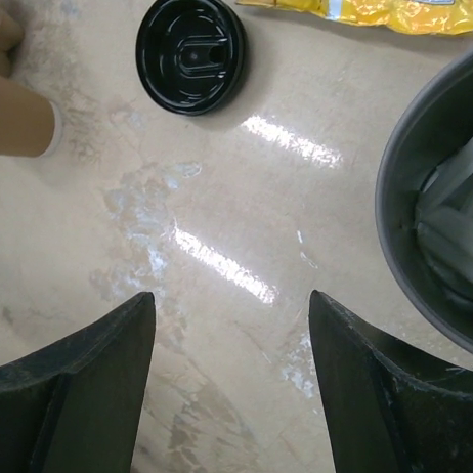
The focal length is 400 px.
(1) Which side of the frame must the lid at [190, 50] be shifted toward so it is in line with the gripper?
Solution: Right.
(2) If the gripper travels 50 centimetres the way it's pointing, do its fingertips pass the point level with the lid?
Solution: Yes.
